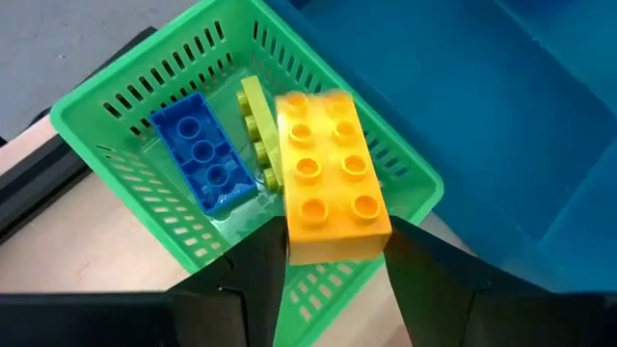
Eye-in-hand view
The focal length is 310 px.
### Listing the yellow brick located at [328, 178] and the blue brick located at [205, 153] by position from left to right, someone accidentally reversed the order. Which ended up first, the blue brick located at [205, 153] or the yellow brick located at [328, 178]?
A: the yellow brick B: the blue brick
A

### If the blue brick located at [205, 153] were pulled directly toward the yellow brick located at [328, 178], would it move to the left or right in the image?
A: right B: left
A

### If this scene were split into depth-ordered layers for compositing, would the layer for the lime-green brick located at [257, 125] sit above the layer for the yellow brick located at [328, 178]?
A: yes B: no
B

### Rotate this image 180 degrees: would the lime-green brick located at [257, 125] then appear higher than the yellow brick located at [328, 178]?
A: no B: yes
A

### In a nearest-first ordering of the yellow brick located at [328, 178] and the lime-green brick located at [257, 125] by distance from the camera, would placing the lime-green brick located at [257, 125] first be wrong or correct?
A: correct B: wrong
B

